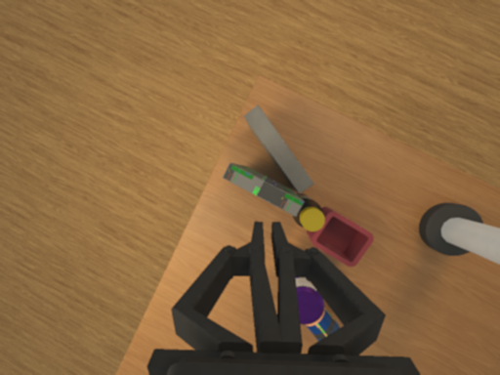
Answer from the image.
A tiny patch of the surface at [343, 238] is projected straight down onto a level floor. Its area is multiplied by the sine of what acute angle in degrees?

90

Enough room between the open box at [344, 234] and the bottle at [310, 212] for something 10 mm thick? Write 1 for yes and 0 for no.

1

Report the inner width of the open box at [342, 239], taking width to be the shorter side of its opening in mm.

51

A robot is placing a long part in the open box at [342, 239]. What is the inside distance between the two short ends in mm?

69

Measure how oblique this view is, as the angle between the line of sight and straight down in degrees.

8

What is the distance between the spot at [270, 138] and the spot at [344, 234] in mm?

228

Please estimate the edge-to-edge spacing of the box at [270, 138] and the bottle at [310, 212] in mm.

10

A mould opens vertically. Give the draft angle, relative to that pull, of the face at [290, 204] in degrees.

90

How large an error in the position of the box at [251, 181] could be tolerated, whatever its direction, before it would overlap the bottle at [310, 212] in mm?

6

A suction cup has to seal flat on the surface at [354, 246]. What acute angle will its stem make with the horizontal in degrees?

2

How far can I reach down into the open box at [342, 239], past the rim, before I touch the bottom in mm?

41

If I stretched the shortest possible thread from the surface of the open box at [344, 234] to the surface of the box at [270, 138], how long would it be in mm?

60

